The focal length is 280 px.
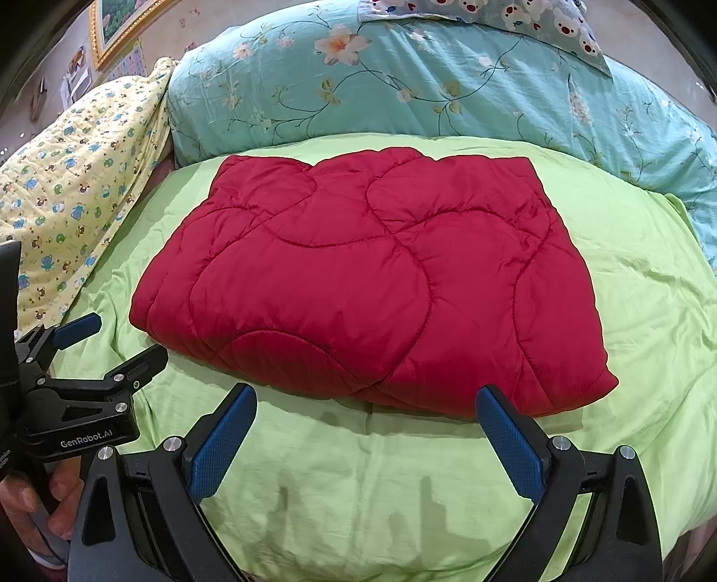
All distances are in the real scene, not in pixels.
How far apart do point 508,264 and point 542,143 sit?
0.506m

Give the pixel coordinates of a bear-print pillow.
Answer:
[515,17]

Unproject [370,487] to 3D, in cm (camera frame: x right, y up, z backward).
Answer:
(0.6, -14.4, -18.6)

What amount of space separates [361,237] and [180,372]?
25.8cm

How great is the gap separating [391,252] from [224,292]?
0.463ft

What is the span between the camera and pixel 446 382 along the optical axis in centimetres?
16.6

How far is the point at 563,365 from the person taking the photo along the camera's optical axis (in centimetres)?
14.6

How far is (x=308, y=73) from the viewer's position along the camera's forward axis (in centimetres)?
43.5

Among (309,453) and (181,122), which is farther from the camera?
(181,122)

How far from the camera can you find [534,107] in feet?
1.288

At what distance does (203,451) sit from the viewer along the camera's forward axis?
0.066m

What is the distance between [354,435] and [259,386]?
4.15 inches

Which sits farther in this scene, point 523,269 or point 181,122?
point 181,122

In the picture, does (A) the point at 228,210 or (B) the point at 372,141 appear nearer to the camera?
(A) the point at 228,210

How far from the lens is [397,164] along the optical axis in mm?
297

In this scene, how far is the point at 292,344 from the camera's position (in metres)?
0.188

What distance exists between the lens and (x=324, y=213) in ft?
0.806

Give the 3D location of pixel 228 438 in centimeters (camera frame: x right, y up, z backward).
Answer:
(-4.9, -4.8, -8.4)
